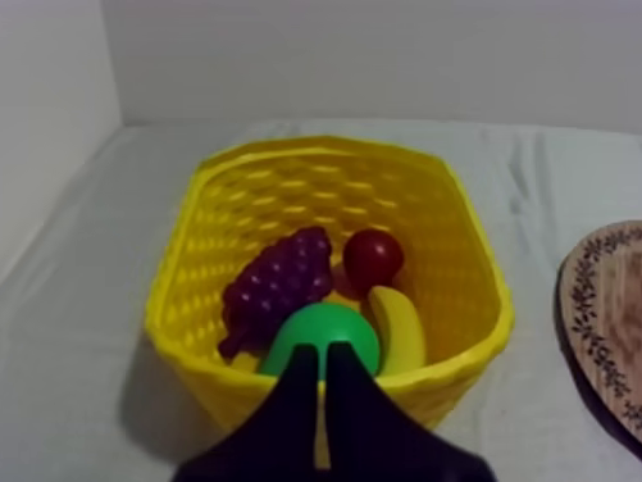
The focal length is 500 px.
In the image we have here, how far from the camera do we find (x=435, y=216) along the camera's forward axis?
1.172ft

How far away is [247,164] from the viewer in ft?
1.273

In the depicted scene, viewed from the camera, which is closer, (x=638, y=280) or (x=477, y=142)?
(x=638, y=280)

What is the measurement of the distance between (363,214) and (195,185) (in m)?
0.141

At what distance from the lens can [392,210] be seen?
1.309 ft

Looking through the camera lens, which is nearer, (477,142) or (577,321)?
(577,321)

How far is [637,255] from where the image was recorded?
1.372 feet

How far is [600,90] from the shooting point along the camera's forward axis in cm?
61.9

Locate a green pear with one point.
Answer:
(322, 341)

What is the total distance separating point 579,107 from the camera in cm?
63.9

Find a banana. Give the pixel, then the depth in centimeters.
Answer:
[399, 332], 32.8 centimeters

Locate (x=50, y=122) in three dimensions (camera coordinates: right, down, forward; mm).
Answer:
(-330, -146, 530)

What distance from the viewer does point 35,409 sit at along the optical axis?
1.048ft

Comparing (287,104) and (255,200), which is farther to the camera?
(287,104)

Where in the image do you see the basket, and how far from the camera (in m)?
(458,380), 0.219 m

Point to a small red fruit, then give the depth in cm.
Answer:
[373, 257], 38.6 cm

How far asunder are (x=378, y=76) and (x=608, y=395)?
50.8 centimetres

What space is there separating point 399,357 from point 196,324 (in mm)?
134

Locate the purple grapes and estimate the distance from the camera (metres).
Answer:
(281, 285), 0.347 metres

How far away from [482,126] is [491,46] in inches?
4.49

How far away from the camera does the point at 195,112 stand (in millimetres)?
713

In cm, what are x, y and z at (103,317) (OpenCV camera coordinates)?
(-18.9, 6.6, 39.9)
